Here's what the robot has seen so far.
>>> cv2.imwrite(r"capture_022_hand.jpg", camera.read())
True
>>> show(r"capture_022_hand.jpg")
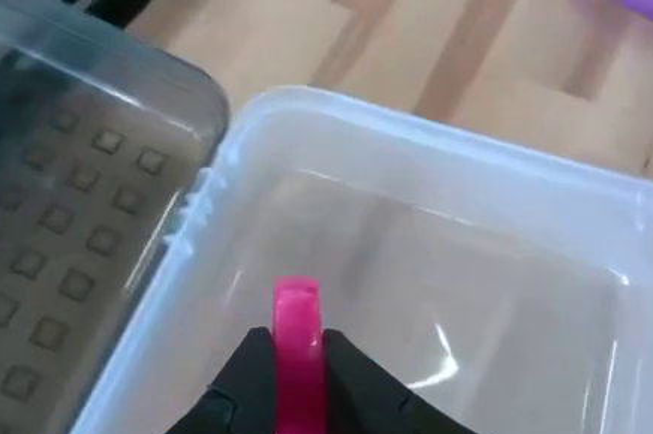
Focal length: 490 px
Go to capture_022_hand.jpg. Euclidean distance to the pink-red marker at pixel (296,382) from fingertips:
2 cm
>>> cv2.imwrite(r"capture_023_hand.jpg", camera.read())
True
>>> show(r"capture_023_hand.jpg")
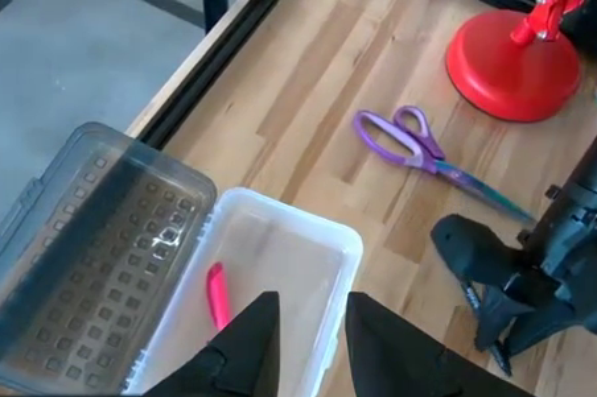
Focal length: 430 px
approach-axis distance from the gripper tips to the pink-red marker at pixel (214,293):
24 cm
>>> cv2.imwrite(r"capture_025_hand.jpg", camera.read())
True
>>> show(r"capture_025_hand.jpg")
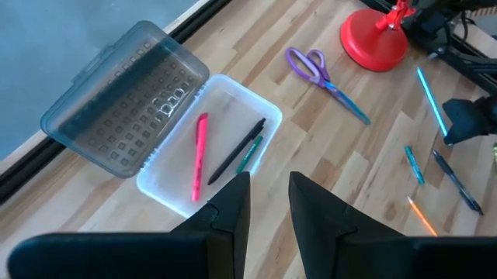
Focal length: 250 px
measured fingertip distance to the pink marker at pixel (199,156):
29 cm
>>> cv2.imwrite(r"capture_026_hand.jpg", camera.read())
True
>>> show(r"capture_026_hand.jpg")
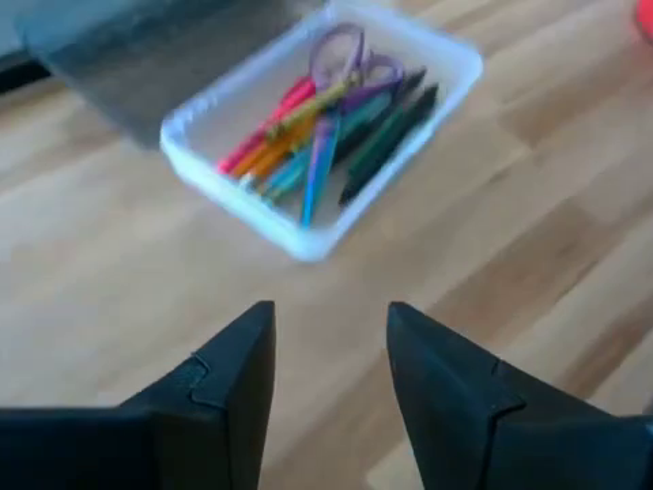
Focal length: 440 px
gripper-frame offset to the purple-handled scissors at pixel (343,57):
3 cm to the right; 8 cm up; 31 cm forward
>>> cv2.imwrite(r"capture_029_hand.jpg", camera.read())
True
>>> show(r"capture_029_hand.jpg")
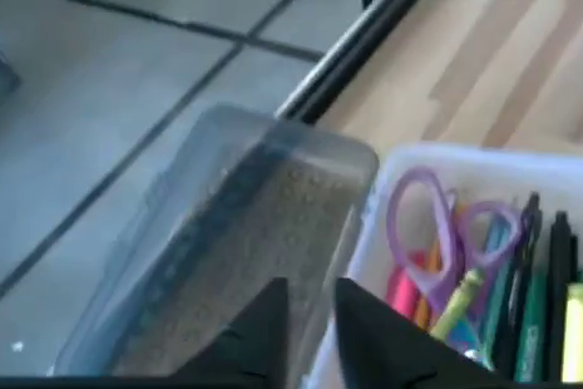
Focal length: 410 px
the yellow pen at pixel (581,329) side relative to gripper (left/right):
Right
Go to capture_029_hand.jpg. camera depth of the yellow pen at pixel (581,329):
20 cm
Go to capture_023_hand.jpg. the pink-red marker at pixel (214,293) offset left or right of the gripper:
7 cm to the left
